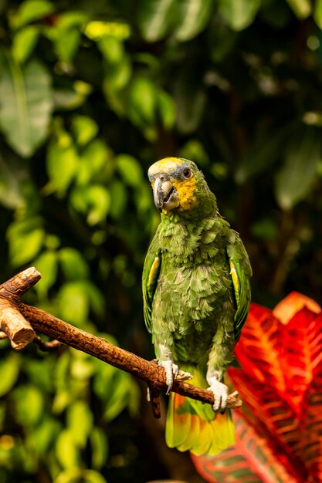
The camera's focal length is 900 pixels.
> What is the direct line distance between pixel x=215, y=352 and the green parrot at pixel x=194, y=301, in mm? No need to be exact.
60 millimeters
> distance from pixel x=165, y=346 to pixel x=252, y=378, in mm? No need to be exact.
199 millimeters
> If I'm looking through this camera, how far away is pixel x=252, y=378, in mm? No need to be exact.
1128 millimeters
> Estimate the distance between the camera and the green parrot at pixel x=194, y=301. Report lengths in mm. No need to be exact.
955 millimeters
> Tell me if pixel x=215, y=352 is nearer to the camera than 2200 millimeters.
yes
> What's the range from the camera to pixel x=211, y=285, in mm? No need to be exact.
948 millimeters
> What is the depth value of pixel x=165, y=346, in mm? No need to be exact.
972 millimeters
